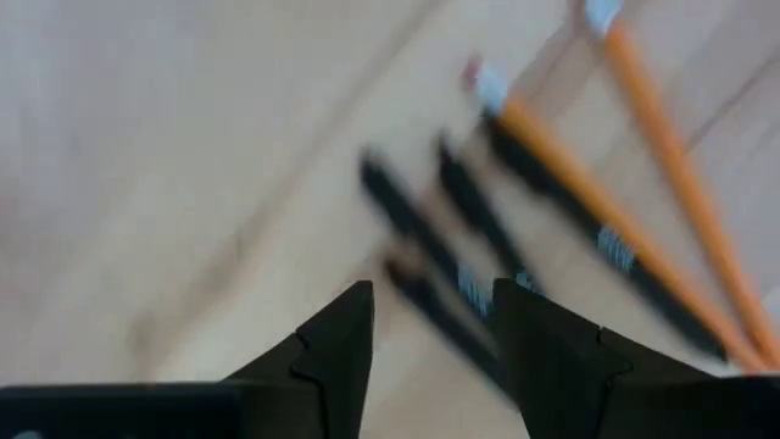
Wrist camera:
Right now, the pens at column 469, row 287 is 5.5 centimeters from the gripper tips.
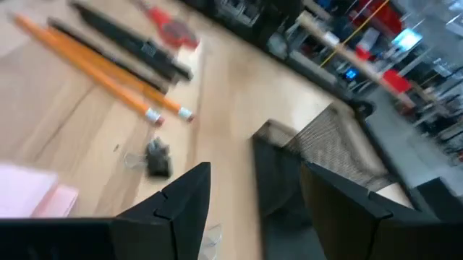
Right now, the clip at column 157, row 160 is 12.6 centimeters from the gripper tips.
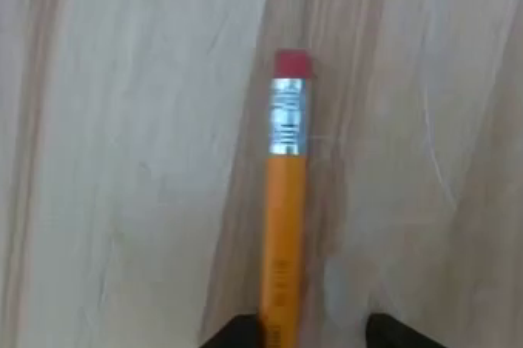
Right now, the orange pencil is 2.1 centimeters from the gripper tips.
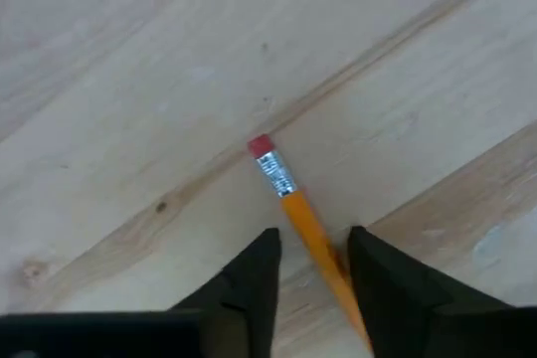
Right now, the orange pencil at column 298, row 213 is 2.5 centimeters from the gripper tips.
